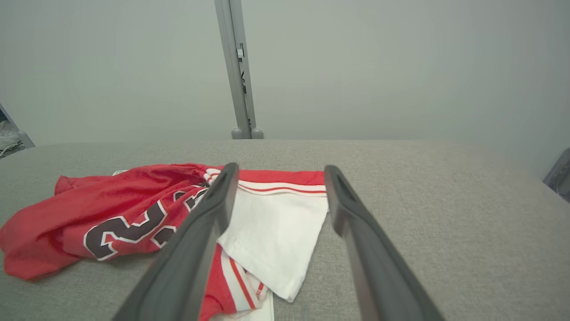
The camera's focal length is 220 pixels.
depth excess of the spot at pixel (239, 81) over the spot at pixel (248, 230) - 441 millimeters
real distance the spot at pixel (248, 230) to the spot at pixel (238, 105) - 549 millimeters
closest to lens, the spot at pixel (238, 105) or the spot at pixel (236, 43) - the spot at pixel (236, 43)
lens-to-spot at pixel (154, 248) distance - 209 millimeters
